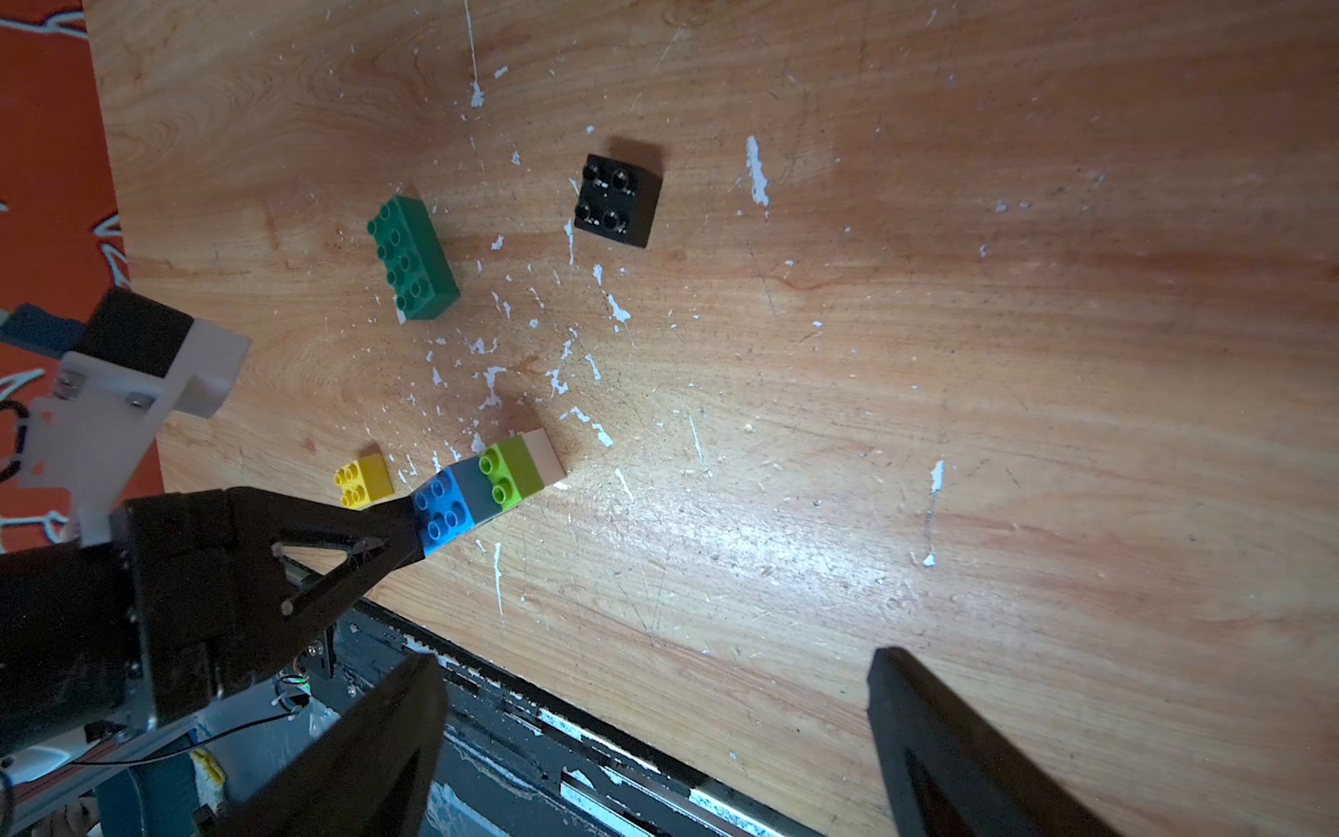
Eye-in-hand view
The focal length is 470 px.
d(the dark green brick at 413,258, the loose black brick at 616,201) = 6 inches
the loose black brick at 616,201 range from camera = 8 inches
